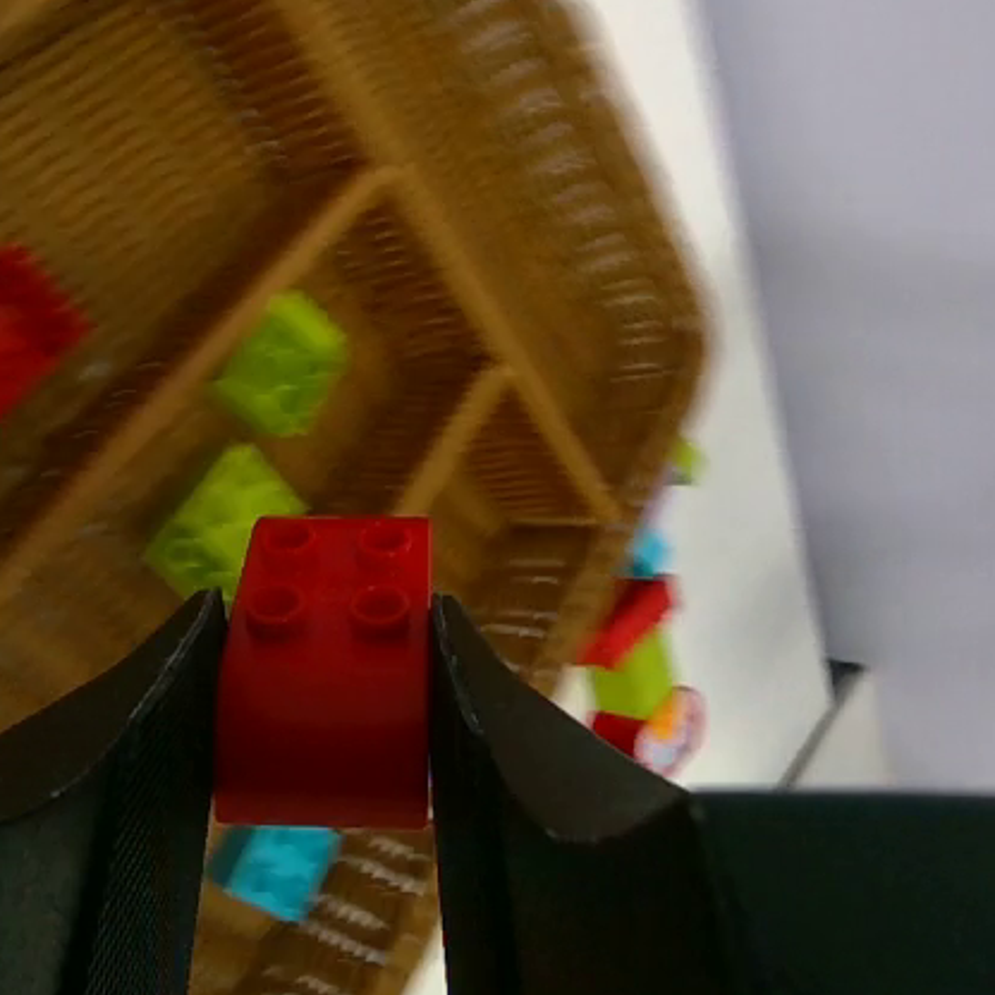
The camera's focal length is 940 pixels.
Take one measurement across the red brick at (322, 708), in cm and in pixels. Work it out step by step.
Real span ≈ 5.0 cm
Edges: (320, 827), (326, 518)
Apparent span = √((326 - 320)² + (827 - 518)²) = 309 px
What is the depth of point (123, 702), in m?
0.10
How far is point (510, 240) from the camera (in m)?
0.42
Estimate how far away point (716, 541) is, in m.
0.56
